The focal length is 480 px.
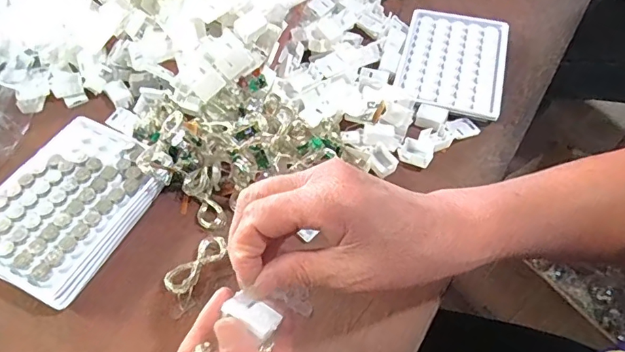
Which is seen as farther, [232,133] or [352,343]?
[232,133]

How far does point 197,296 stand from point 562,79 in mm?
835

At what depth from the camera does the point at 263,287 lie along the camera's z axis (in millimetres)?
239

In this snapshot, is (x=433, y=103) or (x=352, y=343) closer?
(x=352, y=343)

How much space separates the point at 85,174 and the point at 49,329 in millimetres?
110

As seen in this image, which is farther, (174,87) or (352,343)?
(174,87)

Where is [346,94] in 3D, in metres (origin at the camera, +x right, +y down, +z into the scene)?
(0.029, -0.071, 0.418)

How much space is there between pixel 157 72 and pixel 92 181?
0.117 meters

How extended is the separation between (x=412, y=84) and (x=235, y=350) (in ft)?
0.989

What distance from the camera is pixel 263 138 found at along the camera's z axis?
14.72 inches

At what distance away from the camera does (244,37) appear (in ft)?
1.339

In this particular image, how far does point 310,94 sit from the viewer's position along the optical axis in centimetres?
41.9

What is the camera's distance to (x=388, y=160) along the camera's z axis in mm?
396

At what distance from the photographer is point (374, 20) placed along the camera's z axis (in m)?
0.504

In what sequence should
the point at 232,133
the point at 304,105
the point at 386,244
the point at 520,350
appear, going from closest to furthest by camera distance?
the point at 386,244 → the point at 232,133 → the point at 304,105 → the point at 520,350

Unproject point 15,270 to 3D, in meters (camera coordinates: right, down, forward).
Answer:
(-0.196, 0.063, 0.317)

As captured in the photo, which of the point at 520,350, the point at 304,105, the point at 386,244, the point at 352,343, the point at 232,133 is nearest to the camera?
the point at 386,244

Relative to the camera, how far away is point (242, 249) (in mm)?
235

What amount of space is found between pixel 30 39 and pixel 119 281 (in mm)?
266

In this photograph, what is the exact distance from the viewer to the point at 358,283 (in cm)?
23.2

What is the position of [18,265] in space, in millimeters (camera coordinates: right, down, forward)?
(-194, 59, 317)

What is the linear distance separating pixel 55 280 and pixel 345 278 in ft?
0.670

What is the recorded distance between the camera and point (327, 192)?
0.224m
